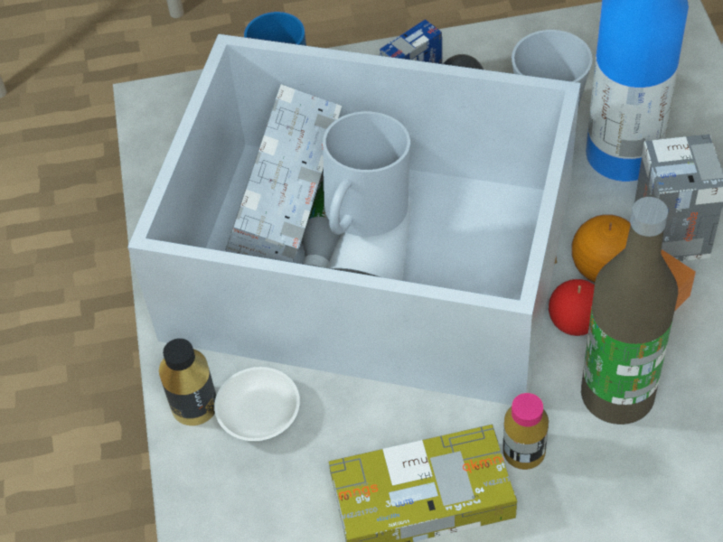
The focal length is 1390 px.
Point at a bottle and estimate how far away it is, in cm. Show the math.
Location: (525, 432)
Opposite edges: (503, 430), (546, 432)
Size in the image = √((546 - 503)² + (432 - 430)²) = 43 px
Physical size ≈ 4.2 cm
Distance from the camera = focal length × physical size / size in the image = 1390 × 4.2 / 43 = 135.8 cm
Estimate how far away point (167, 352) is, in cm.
136.4
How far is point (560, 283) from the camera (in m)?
1.514
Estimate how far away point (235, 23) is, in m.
2.711
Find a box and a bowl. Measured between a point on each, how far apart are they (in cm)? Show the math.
Box: at (283, 178), depth ≈ 146.3 cm
Bowl: at (257, 404), depth ≈ 144.1 cm
Gap across the image ≈ 23.8 cm
Depth gap = 146.3 - 144.1 = 2.2 cm
Straight-line distance = √(gap across the image² + depth gap²) = √(23.8² + 2.2²) = 23.9 cm
